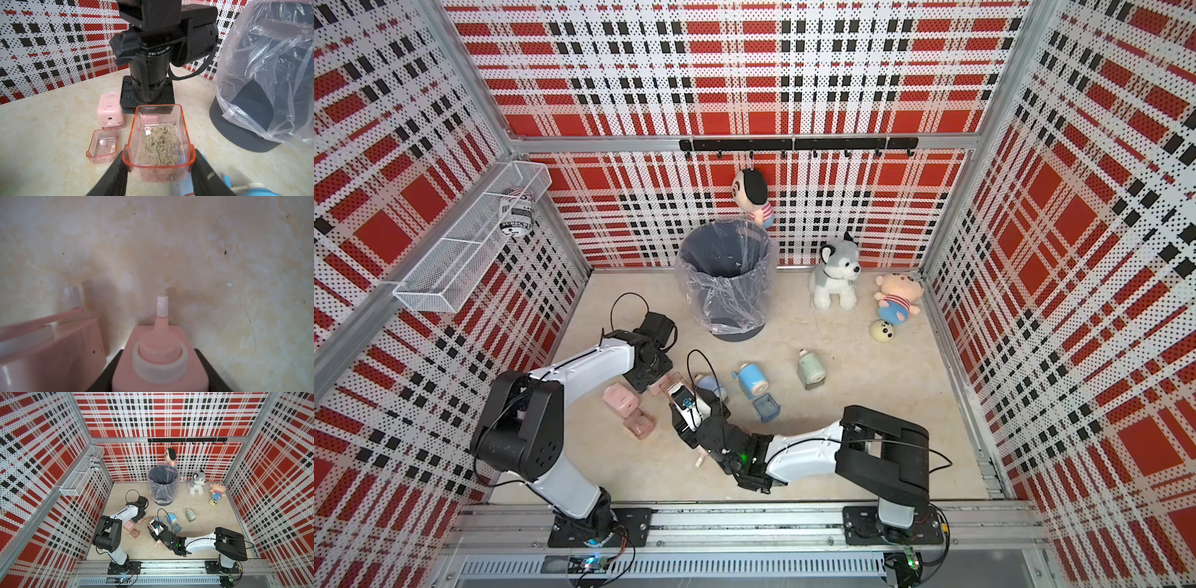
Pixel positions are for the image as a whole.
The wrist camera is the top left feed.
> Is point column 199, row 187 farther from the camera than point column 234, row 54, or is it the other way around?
point column 234, row 54
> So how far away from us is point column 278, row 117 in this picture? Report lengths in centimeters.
20.8
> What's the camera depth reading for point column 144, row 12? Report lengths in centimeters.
8.9
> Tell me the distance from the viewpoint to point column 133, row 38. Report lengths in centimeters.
12.3
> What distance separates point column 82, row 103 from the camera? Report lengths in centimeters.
34.9
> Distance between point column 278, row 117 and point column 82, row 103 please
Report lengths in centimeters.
49.2
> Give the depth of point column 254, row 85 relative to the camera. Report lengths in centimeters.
21.7
